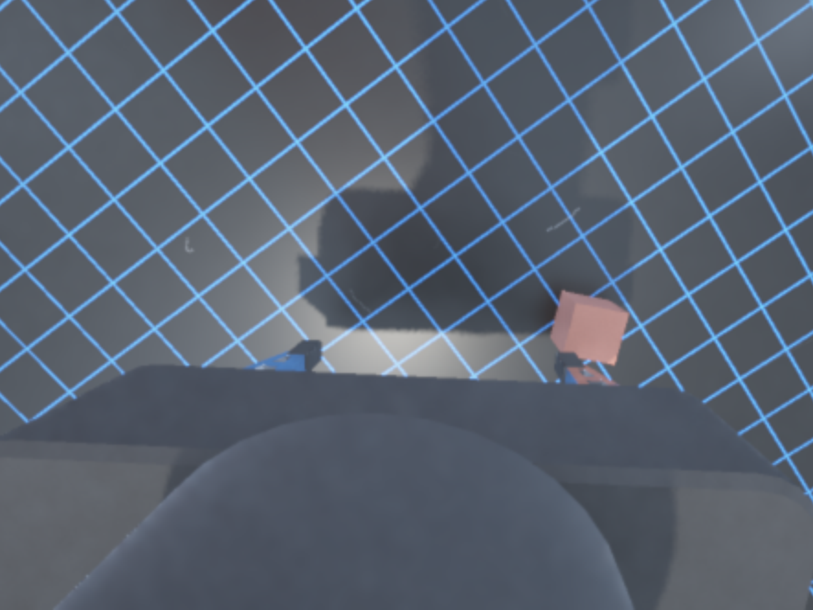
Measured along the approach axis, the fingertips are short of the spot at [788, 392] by 31 millimeters.
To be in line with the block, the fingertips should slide 60 millimeters to the right.
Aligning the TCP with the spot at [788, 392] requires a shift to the right.
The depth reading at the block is 164 millimeters.
